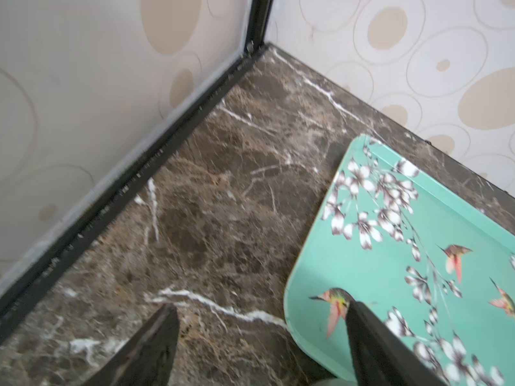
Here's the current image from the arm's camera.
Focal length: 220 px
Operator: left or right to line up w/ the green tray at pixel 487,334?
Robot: right
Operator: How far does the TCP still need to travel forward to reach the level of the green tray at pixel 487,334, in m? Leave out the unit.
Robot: 0.104
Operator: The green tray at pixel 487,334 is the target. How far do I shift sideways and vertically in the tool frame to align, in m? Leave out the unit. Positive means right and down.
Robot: (0.287, 0.183)
